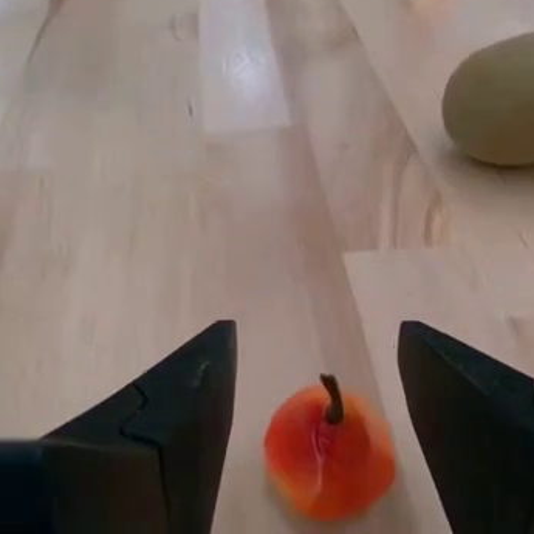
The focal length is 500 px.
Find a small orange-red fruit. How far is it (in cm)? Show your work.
Location: (327, 440)
Endpoints: (284, 404), (371, 503)
Apparent span = √((371 − 284)² + (503 − 404)²) = 132 px
Real span ≈ 3.0 cm
Distance = focal length × real span / apparent span = 500 × 3.0 / 132 = 11.4 cm
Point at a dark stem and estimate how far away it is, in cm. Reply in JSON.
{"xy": [335, 410], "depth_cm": 11.6}
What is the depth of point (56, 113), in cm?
23.3
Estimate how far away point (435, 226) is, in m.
0.187
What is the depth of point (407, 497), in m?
0.124
